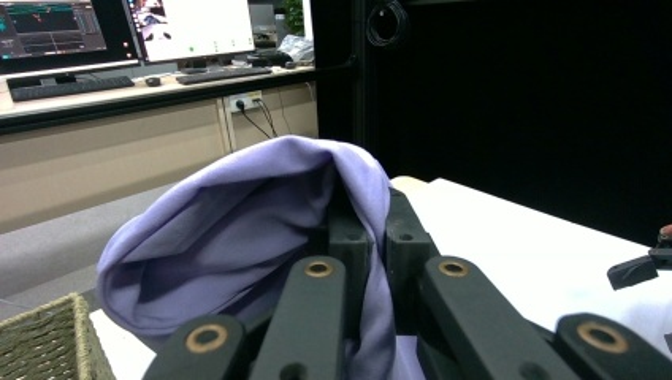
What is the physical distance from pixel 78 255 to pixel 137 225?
2.004 metres

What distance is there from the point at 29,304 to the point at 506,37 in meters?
2.019

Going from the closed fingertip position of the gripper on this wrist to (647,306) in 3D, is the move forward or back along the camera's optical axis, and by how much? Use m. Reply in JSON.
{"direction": "forward", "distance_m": 0.280}

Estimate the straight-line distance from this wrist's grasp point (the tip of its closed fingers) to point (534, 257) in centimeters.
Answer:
46.9

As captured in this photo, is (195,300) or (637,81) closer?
(195,300)

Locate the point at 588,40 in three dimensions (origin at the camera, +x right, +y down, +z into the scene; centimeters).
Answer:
(67.9, -40.2, 91.2)

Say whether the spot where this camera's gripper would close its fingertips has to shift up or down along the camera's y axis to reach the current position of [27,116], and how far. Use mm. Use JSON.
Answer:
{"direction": "up", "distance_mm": 194}

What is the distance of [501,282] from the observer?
44.2cm

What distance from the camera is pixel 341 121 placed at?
5.157 ft

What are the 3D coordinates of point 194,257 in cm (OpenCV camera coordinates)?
(-4.4, 2.1, 10.6)

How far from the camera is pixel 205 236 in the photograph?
0.346ft

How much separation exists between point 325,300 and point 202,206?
0.050m

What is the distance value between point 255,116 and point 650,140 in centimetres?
147.9

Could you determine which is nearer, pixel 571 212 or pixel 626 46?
pixel 626 46

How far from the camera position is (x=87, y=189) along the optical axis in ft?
4.610

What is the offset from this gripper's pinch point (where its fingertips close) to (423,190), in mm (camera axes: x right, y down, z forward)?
(167, -7, 569)

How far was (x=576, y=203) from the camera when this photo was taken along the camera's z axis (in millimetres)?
1067

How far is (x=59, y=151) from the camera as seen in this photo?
1300 mm

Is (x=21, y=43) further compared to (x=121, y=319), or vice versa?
(x=21, y=43)

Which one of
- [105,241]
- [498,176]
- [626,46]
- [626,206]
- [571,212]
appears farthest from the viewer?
[105,241]

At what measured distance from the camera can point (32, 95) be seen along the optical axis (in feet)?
4.411

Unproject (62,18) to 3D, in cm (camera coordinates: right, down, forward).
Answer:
(-113.9, -72.2, 142.7)

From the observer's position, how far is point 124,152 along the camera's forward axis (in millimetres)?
1441

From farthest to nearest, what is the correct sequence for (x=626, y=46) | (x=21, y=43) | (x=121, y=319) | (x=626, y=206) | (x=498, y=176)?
1. (x=21, y=43)
2. (x=498, y=176)
3. (x=626, y=206)
4. (x=626, y=46)
5. (x=121, y=319)

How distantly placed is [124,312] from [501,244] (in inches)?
20.53

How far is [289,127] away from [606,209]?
4.556ft

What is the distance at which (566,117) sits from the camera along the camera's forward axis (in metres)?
1.009
